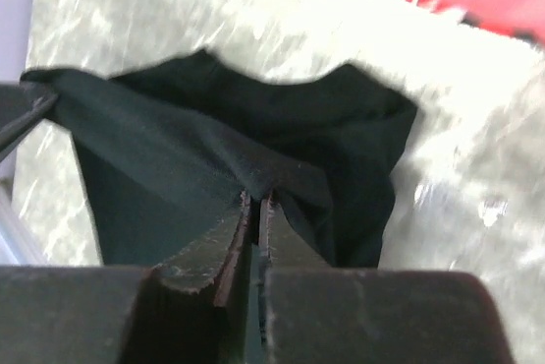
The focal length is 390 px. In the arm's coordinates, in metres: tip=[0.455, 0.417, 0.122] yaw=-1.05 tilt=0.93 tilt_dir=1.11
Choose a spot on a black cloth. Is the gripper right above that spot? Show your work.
Black cloth: pixel (173, 136)
Where the gripper would land: (353, 167)
Gap right in the picture ≈ -0.062 m
Gap up in the picture ≈ 0.020 m
Picture right, in the arm's axes = (cos(yaw), sin(yaw)) = (cos(-1.05), sin(-1.05)) = (0.498, -0.867)
Picture up, in the arm's axes = (-sin(yaw), cos(yaw)) = (0.867, 0.498)
Move = gap right × picture right + gap up × picture up = -0.062 × (0.498, -0.867) + 0.020 × (0.867, 0.498) = (-0.014, 0.064) m
New position = tip + move = (0.455, 0.417) + (-0.014, 0.064) = (0.441, 0.481) m
Length of the move = √((-0.014)² + 0.064²) = 0.066 m
Lined up (within 0.02 m)? 0.066 ≥ 0.02, so no
